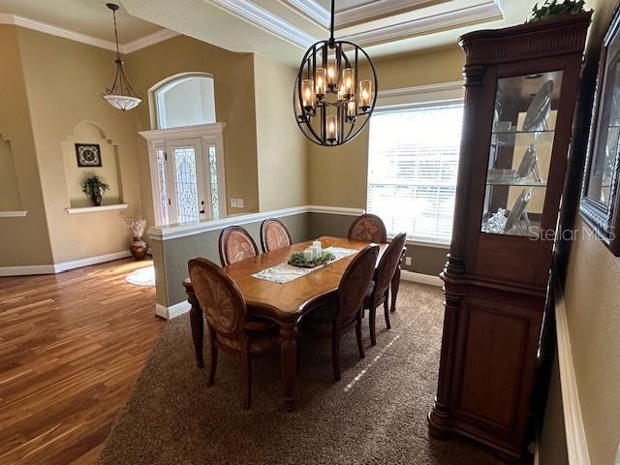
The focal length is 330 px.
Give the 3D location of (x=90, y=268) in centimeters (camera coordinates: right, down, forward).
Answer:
(-352, 58, 531)

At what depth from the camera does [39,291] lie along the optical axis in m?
4.33

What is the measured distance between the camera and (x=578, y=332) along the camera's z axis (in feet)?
3.58

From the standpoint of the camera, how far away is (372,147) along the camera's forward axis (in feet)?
15.0

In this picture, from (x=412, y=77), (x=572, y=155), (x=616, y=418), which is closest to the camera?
(x=616, y=418)

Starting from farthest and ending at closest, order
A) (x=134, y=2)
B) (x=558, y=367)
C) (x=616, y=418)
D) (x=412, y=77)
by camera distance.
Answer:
1. (x=412, y=77)
2. (x=134, y=2)
3. (x=558, y=367)
4. (x=616, y=418)

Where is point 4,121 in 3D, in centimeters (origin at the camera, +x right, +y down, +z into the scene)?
(-424, -154, 460)

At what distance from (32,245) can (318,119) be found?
4654mm

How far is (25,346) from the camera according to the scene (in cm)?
299

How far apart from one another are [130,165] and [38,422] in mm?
4598

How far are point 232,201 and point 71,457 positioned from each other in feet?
10.6

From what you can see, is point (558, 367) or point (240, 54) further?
point (240, 54)

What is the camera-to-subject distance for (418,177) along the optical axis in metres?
4.27

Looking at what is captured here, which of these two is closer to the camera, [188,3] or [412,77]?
[188,3]

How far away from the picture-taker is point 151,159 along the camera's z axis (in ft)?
18.1

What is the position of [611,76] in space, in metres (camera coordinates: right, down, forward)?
(0.92, -0.48, 1.01)

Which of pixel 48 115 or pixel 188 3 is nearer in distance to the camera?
pixel 188 3

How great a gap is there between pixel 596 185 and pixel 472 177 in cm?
66

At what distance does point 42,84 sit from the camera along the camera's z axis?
4.68 meters

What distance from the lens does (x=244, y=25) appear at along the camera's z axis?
3230mm

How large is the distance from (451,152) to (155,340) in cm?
380

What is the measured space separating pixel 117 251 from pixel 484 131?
6.06 m

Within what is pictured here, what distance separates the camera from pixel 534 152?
5.30 ft
